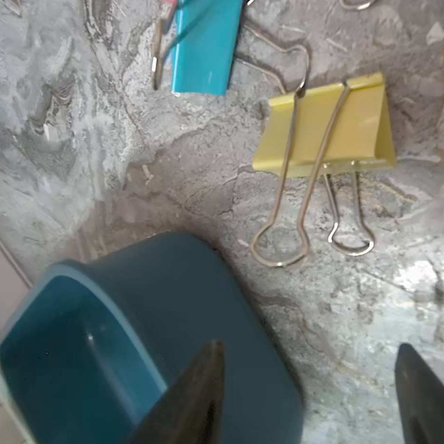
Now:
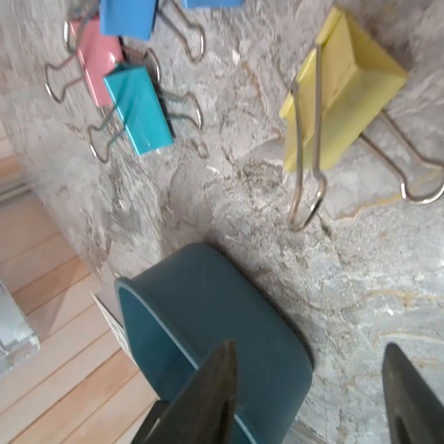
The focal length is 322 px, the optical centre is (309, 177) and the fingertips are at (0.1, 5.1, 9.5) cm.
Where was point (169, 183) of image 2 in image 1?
[171, 141]
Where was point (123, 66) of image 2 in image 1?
out of view
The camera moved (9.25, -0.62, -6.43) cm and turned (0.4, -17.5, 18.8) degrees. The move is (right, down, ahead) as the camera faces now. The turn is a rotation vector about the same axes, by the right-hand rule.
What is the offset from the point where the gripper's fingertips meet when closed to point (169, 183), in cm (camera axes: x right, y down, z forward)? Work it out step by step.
Match in image 1: (171, 141)
Lens distortion: small
With the camera's turn undone = (171, 141) rotated by (-0.4, 17.5, -18.8) degrees = (272, 173)
Disparity in x = 272 - 169 = 103 px
Pixels from centre = 272 - 309 = -37 px
Depth = (focal length × move right - pixels from centre × move ahead) / disparity = (322 × 9.25 - (-37) × (-6.43)) / 103 = (2978.5 - 237.91) / 103 = 2740.59 / 103 = 26.6 cm
Right of the camera = (x - centre x) × depth / focal length = (169 - 309) × 26.6 / 322 = -11.6 cm
Down from the camera = (y - centre y) × depth / focal length = (183 - 177) × 26.6 / 322 = 0.5 cm
From the fingertips = (right, down, depth) - fingertips = (-11.6, 0.5, 26.6) - (0.1, 5.1, 9.5) = (-11.7, -4.6, 17.1) cm
Is that point where the fingertips would close? no
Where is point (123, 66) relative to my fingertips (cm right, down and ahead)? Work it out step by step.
Match in image 1: out of view, so can't triangulate
Estimated depth ≈ 21.2 cm
Right of the camera ≈ -12.3 cm
Down from the camera ≈ -6.8 cm
From the fingertips = (right, down, depth) - fingertips = (-12.3, -6.8, 21.2) - (0.1, 5.1, 9.5) = (-12.4, -11.9, 11.7) cm
Is that point where the fingertips would close? no
